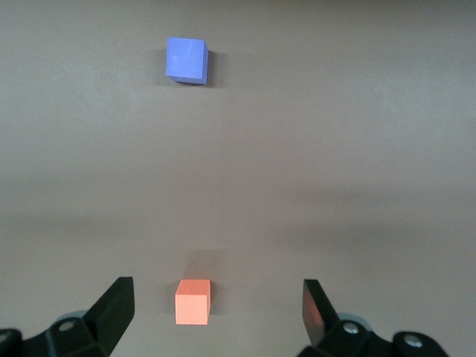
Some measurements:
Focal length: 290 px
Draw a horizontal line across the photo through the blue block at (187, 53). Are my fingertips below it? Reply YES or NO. YES
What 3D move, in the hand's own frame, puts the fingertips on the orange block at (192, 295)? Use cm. 7.6 cm to the left, 20.3 cm down and 36.0 cm forward
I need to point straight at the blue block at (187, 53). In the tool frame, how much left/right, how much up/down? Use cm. 7.1 cm to the left and 22.8 cm up
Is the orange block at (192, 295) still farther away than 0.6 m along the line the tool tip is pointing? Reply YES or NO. NO
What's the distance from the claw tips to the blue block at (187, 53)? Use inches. 16.2 in
